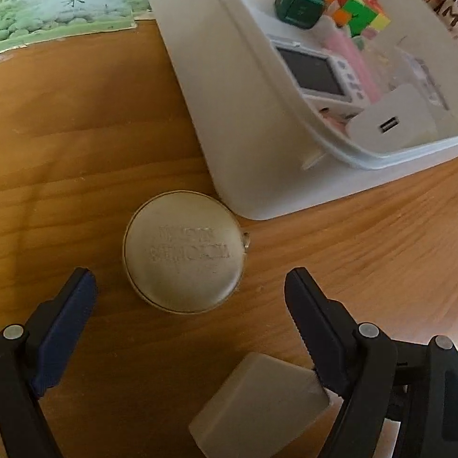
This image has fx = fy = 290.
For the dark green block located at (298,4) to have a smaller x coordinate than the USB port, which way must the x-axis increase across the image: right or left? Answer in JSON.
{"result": "right"}
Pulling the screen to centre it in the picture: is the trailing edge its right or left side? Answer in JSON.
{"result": "right"}
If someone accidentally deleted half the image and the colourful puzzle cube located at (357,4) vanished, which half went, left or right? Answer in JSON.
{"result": "right"}
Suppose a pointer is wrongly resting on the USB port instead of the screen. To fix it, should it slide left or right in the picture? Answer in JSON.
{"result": "left"}
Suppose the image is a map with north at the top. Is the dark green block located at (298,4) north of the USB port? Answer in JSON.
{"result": "yes"}
